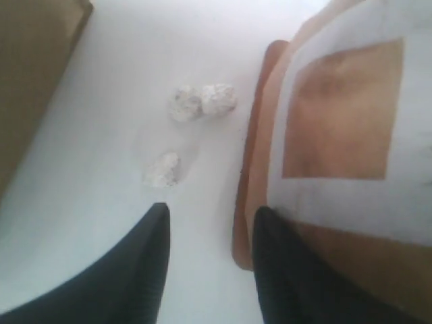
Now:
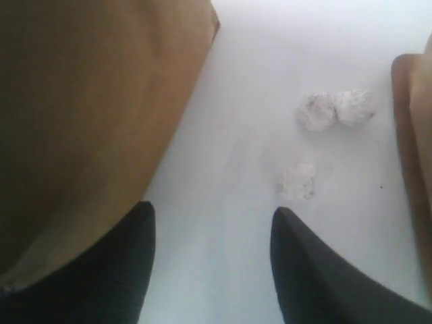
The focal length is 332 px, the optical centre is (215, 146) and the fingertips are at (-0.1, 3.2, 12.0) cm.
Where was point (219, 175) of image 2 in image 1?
[88, 167]
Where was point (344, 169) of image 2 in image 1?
[205, 158]
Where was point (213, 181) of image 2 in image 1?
[83, 173]
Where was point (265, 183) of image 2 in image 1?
[133, 173]
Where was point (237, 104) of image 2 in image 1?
[109, 94]
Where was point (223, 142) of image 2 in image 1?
[94, 133]
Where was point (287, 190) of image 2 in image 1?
[150, 179]
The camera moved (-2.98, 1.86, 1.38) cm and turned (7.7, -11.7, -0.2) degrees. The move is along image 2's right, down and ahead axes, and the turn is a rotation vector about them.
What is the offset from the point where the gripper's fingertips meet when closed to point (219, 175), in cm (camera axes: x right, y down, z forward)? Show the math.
Same point in image 1: (88, 167)
Lens distortion: small
Corrected for the turn = (88, 167) rotated by (-7.7, 11.7, 0.2) degrees = (160, 210)
Disparity in x = 160 - 219 = -59 px
Pixels from centre = 160 - 215 = -55 px
Depth = (focal length × move right - pixels from centre × move ahead) / disparity = (332 × (-2.98) - (-55) × 1.38) / (-59) = (-989.36 - (-75.9)) / (-59) = -913.46 / (-59) = 15.5 cm
Right of the camera = (x - centre x) × depth / focal length = (219 - 215) × 15.5 / 332 = 0.2 cm
Down from the camera = (y - centre y) × depth / focal length = (175 - 146) × 15.5 / 332 = 1.4 cm
From the fingertips = (right, down, depth) - fingertips = (0.2, 1.4, 15.5) - (-0.1, 3.2, 12.0) = (0.3, -1.8, 3.5) cm
Between the fingers? no
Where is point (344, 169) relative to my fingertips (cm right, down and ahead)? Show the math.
Same point in image 1: (205, 158)
Lens distortion: small
Corrected for the turn = (205, 158) rotated by (-7.7, 11.7, 0.2) degrees = (274, 204)
Disparity in x = 274 - 344 = -70 px
Pixels from centre = 274 - 215 = 59 px
Depth = (focal length × move right - pixels from centre × move ahead) / disparity = (332 × (-2.98) - 59 × 1.38) / (-70) = (-989.36 - 81.42) / (-70) = -1070.78 / (-70) = 15.3 cm
Right of the camera = (x - centre x) × depth / focal length = (344 - 215) × 15.3 / 332 = 5.9 cm
Down from the camera = (y - centre y) × depth / focal length = (169 - 146) × 15.3 / 332 = 1.1 cm
From the fingertips = (right, down, depth) - fingertips = (5.9, 1.1, 15.3) - (-0.1, 3.2, 12.0) = (6.0, -2.1, 3.3) cm
Between the fingers? no
